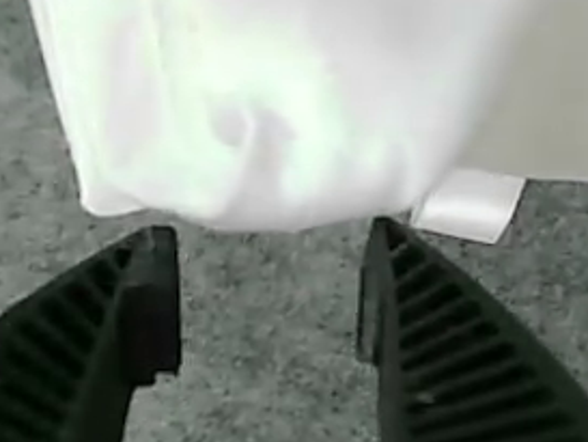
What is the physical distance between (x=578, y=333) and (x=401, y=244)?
0.06m

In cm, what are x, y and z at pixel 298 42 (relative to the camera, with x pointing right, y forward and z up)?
(0.1, 11.4, 2.1)

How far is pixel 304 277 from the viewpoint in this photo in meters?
0.16

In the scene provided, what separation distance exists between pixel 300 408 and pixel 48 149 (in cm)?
6.7

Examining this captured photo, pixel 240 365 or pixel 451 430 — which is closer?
pixel 451 430

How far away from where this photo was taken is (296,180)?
0.12 m

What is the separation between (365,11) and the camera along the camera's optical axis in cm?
11.3

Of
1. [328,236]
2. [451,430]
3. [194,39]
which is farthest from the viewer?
[328,236]

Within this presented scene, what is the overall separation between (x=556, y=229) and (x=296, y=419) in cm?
5.7

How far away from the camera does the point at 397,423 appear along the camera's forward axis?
0.10 metres

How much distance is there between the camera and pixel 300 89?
11.7 centimetres

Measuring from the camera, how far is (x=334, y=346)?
17.0 centimetres

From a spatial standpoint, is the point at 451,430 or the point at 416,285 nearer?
the point at 451,430

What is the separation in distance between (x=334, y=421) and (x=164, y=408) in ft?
0.10

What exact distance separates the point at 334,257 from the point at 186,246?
24 millimetres

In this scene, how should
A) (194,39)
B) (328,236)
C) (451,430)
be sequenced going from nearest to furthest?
1. (451,430)
2. (194,39)
3. (328,236)

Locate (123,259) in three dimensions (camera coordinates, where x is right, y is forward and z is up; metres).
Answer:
(-0.021, 0.123, -0.005)

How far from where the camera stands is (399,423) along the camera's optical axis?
0.10 metres

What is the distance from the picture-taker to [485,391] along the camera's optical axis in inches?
3.92

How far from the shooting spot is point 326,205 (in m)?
0.12

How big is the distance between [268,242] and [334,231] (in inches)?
0.42

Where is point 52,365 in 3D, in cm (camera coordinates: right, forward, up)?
(-2.5, 10.2, -1.5)
